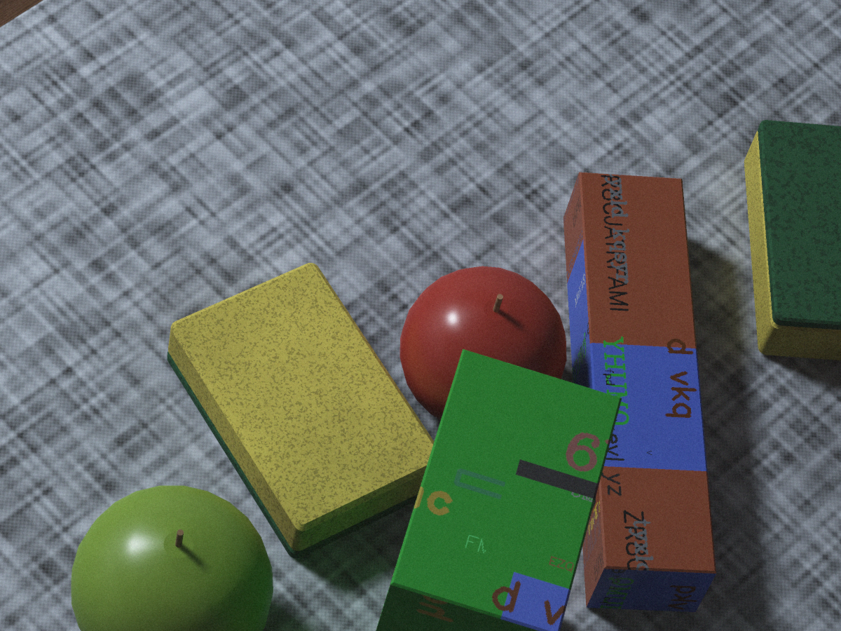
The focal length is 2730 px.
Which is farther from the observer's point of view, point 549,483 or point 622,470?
point 622,470

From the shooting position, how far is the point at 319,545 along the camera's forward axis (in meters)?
1.105

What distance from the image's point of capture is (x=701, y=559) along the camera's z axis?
1.088 meters

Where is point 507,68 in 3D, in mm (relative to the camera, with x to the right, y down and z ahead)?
(40, -113, 1249)

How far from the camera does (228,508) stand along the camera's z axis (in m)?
1.044

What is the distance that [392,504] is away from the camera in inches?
43.79

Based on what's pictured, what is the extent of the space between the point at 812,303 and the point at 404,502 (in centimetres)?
19.8

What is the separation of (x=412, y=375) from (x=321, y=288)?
5.7 centimetres

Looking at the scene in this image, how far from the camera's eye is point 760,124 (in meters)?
1.214

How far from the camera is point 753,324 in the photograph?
1.195 meters

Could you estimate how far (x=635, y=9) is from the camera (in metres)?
1.277

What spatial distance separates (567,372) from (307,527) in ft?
0.492

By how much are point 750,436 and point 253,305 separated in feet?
0.722

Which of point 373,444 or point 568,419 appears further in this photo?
point 373,444

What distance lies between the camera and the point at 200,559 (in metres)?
1.020

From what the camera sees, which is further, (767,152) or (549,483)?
(767,152)

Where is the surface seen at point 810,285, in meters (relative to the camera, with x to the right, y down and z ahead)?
(0.167, -0.013, 1.172)
